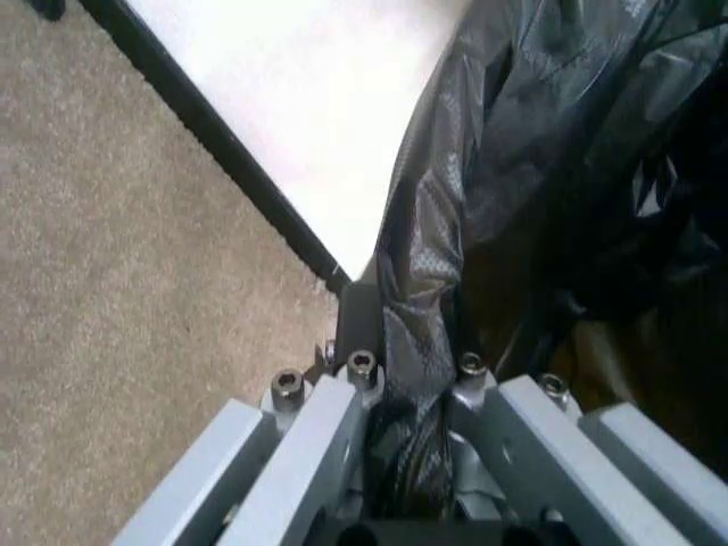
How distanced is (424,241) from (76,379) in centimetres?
40.8

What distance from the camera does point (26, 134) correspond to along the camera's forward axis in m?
0.356

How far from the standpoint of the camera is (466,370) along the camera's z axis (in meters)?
0.092

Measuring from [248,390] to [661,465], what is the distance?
51.5 centimetres

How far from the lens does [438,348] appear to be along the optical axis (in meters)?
0.093

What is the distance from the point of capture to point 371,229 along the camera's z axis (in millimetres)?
566

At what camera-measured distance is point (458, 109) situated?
10.7 cm

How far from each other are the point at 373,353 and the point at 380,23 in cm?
32.8

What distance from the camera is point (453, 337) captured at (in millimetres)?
96

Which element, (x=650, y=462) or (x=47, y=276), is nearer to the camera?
(x=650, y=462)

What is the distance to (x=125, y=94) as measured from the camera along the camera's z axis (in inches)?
17.17

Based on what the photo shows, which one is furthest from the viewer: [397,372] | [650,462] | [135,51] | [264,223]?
[264,223]

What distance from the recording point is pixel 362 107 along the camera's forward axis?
0.428 metres

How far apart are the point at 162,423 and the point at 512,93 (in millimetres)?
445

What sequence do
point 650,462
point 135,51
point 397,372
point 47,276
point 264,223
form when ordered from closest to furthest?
point 650,462, point 397,372, point 47,276, point 135,51, point 264,223

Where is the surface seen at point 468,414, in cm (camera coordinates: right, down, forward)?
(2.6, 2.5, 8.9)

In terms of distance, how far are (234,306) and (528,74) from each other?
18.48 inches

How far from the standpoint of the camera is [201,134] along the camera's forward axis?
19.70 inches

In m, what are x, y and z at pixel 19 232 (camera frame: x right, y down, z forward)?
(-0.321, -0.030, 0.342)

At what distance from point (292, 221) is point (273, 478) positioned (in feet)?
1.776

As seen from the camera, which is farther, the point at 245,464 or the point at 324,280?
the point at 324,280

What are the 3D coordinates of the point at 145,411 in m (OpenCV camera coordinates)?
(-0.243, 0.114, 0.410)

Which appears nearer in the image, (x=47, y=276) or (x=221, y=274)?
(x=47, y=276)
